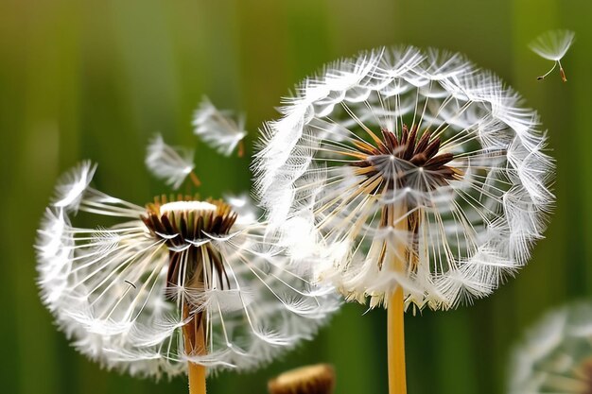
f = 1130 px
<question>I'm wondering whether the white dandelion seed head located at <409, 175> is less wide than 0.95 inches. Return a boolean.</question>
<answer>False</answer>
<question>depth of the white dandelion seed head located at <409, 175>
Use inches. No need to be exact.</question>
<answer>6 inches.</answer>
